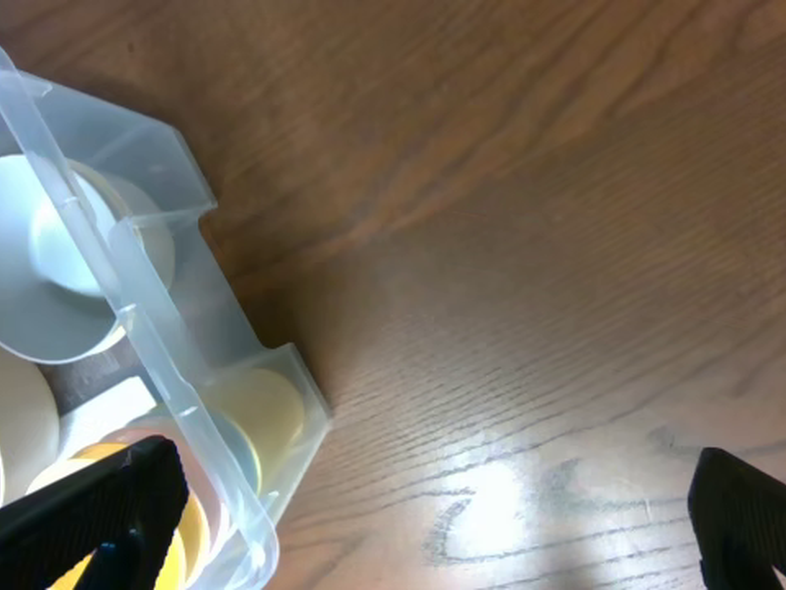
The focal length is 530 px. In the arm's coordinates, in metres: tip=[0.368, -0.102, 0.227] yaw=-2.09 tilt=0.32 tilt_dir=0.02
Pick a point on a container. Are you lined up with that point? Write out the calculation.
Container: at (130, 153)
Spot straight below the gripper: (495, 289)
Error right in the image ≈ -0.215 m
Error up in the image ≈ 0.081 m
Image right, in the arm's axes = (cos(yaw), sin(yaw)) = (cos(-2.09), sin(-2.09)) = (-0.496, -0.868)
Image up, in the arm's axes = (-sin(yaw), cos(yaw)) = (0.868, -0.496)
Move = error right * image right + error up * image up = -0.215 * (-0.496, -0.868) + 0.081 * (0.868, -0.496) = (0.177, 0.146) m
Target = tip + move = (0.368, -0.102) + (0.177, 0.146) = (0.545, 0.044) m
Length of the move = sqrt(0.177^2 + 0.146^2) = 0.229 m
Lined up (within 0.02 m)? 0.229 >= 0.02, so no
